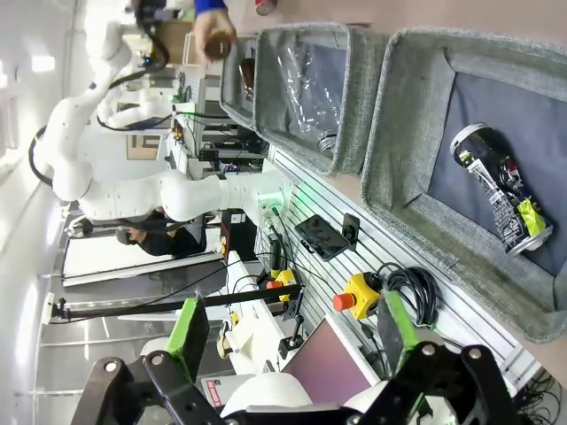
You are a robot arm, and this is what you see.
Q1. The surface at (361, 382) or the black can at (496, 189): which one is farther away from the camera?
A1. the surface at (361, 382)

Q2. Please report how much more distance separates the camera from the surface at (63, 336) than from the surface at (183, 345). In feet, please. Round it. Say it as you would aloud.
A2. nine feet

Q3. Distance of the surface at (257, 69) from the lens? In feet, please. Round it. Say it as you would aloud.
A3. two feet

Q4. Is the surface at (166, 246) farther from the camera than the surface at (81, 70), or is it the other way around?
A4. the surface at (81, 70)

Q5. Checking: how far is the surface at (73, 250) from my camera right now? In feet, please. Round it. Say it as you would aloud.
A5. twelve feet

Q6. Find the real distance, not the image one, between the black can at (496, 189) and the surface at (166, 246). In feet, please. Round it. Say it as you would aloud.
A6. nine feet

